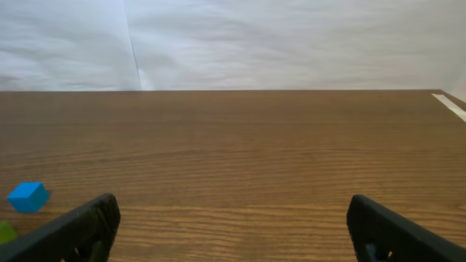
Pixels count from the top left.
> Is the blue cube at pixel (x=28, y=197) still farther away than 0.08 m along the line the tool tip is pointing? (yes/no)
Yes
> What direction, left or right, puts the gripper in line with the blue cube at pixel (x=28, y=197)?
Left, I think.
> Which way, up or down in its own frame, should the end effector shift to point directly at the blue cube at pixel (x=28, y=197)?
You'd move down.
